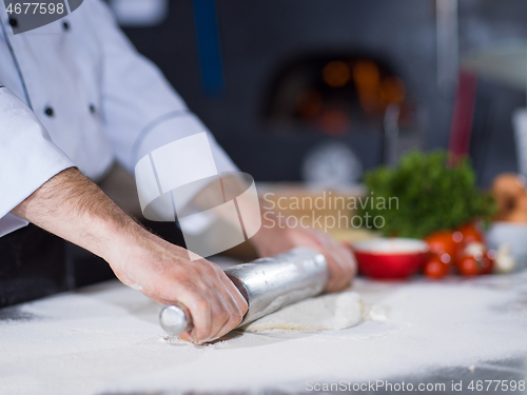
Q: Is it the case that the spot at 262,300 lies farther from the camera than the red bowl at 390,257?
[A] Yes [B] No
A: [B] No
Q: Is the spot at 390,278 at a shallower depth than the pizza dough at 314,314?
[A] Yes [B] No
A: [B] No
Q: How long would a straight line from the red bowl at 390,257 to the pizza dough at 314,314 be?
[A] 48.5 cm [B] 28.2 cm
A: [B] 28.2 cm
